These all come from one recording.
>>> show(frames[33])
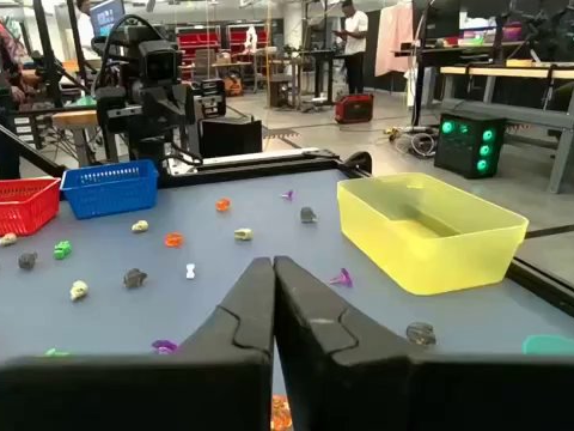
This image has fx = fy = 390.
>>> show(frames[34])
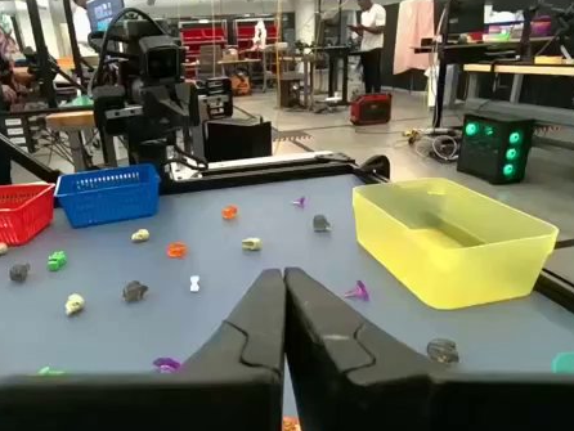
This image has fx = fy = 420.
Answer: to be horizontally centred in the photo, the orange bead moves right.
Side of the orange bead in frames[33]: left.
